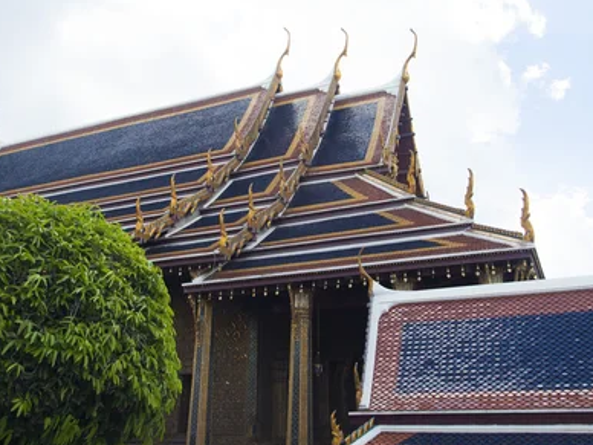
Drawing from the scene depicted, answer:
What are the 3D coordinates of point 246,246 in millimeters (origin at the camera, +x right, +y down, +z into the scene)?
(-978, 477, 12925)

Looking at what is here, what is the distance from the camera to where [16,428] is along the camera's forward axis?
6.27 m

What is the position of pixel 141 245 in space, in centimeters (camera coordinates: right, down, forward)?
(-323, 47, 1368)

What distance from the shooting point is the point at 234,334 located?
13.1 m

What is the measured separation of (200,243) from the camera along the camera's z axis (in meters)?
13.5

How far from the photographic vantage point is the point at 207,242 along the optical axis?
1348 centimetres

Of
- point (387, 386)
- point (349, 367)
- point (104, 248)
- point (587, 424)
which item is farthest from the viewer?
point (349, 367)

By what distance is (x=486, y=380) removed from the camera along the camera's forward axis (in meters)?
5.97

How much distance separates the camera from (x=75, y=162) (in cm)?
2031

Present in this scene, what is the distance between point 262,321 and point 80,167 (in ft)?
31.2

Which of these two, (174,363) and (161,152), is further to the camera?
(161,152)

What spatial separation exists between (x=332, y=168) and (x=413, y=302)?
8.51m

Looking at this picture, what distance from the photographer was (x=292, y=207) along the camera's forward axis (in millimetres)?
14446

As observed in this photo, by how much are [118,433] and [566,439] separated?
464cm

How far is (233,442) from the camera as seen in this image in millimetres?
12492

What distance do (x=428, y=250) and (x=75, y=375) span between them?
6.15 m

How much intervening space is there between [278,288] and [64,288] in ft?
17.1

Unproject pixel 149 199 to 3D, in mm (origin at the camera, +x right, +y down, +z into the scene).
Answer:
(-3678, -578, 16329)

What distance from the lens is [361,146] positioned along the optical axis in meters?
15.9

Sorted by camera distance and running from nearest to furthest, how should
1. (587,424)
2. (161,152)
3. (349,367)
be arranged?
(587,424) < (349,367) < (161,152)

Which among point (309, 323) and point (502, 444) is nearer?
point (502, 444)

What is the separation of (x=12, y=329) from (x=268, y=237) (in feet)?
23.9

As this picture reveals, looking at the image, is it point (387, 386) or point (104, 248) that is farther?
point (104, 248)
